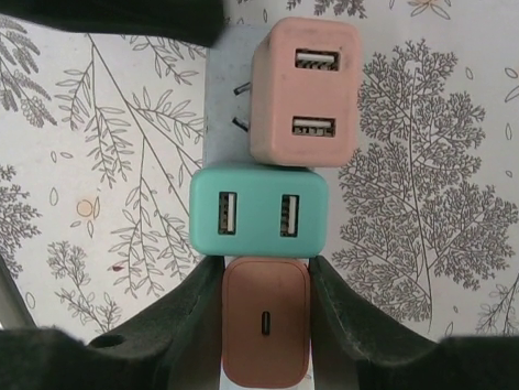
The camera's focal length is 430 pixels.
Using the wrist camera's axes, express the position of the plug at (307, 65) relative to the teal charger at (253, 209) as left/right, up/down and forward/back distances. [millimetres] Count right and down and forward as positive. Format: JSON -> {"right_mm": 15, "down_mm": -40, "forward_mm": -8}
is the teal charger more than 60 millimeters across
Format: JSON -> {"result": false}
